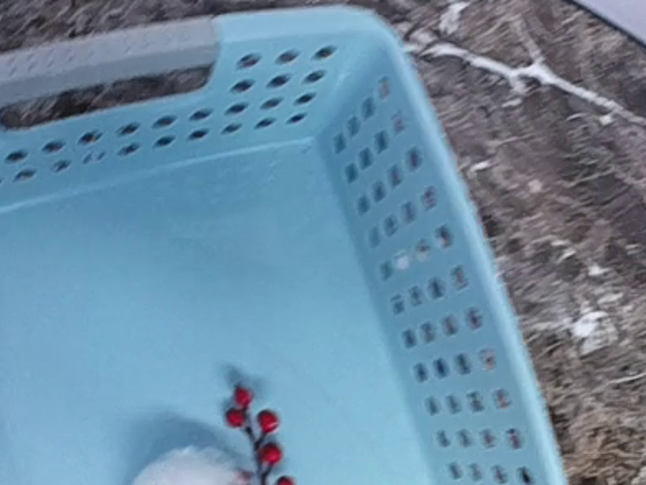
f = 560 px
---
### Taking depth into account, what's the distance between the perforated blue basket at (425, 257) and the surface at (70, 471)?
16.2 cm.

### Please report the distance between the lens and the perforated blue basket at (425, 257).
20.8 cm.

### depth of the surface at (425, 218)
20.0 cm.

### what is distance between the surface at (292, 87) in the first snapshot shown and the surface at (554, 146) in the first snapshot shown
18.3 cm.

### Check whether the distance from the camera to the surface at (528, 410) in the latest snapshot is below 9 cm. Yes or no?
No.

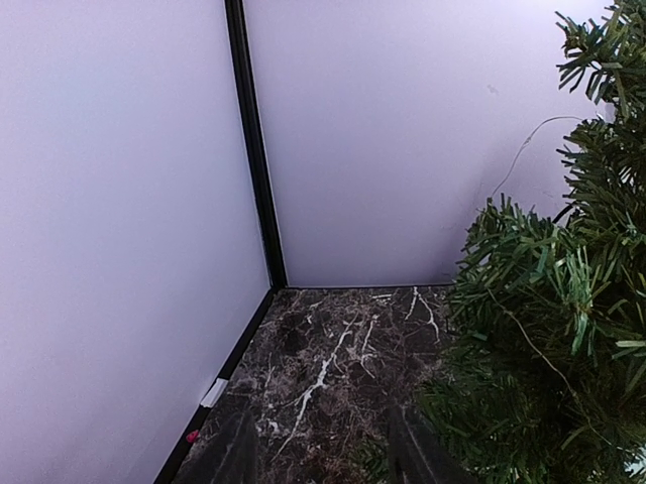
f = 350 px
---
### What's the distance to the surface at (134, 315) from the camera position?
37.1 cm.

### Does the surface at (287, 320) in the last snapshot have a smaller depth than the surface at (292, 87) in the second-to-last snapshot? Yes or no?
No.

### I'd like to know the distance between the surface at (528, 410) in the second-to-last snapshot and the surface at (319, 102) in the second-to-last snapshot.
14.8 cm.

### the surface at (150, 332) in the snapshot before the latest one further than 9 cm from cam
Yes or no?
Yes.

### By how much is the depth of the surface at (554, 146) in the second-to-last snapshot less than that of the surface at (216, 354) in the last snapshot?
23.4 cm.

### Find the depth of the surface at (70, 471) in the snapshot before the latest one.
19.5 cm.

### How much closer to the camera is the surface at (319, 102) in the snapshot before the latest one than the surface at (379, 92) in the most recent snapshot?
40.3 cm.

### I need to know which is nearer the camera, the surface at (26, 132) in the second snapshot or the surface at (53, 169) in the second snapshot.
The surface at (26, 132) in the second snapshot.

